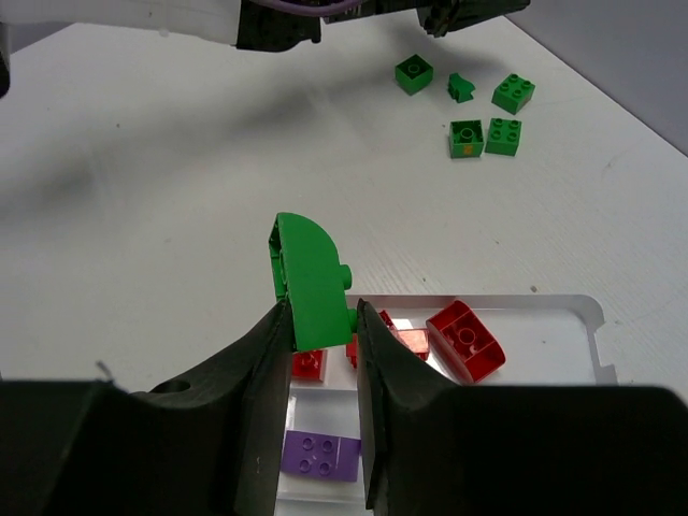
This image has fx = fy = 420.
Camera distance of the spot at pixel column 410, row 304? Use a full sentence.
Answer:
In this image, the depth of the spot at pixel column 410, row 304 is roughly 0.376 metres.
If you measured straight from the spot at pixel column 303, row 230 to the spot at pixel column 668, row 72 with a ruler, what would you get? Use a full sentence.
Answer:
The 3D distance between the spot at pixel column 303, row 230 and the spot at pixel column 668, row 72 comes to 0.437 metres.
Tell me how much more distant the spot at pixel column 668, row 72 is than the spot at pixel column 303, row 230. Use a full sentence.
Answer:
The offset in depth of the spot at pixel column 668, row 72 relative to the spot at pixel column 303, row 230 is 0.247 metres.
The spot at pixel column 389, row 299 — depth? Use a full sentence.
Answer:
The photo places the spot at pixel column 389, row 299 at a depth of 0.370 metres.
The spot at pixel column 261, row 184 vs the spot at pixel column 425, row 369, which is nearer the lens? Use a full sentence.
Answer:
When the spot at pixel column 261, row 184 and the spot at pixel column 425, row 369 are compared by distance to the camera, the closer is the spot at pixel column 425, row 369.
